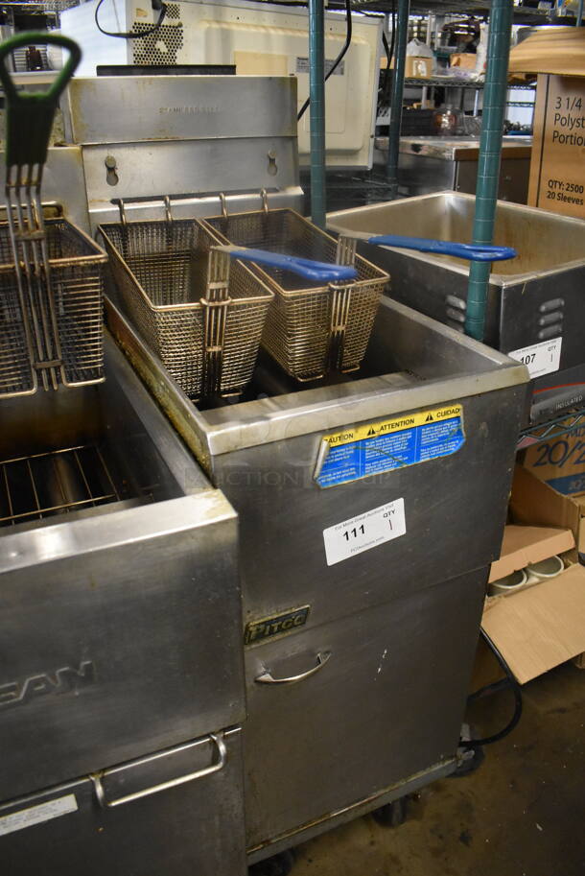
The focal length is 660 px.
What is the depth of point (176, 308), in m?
0.94
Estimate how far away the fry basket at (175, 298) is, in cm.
101.7
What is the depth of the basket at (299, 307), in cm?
106.5
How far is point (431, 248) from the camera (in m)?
0.69
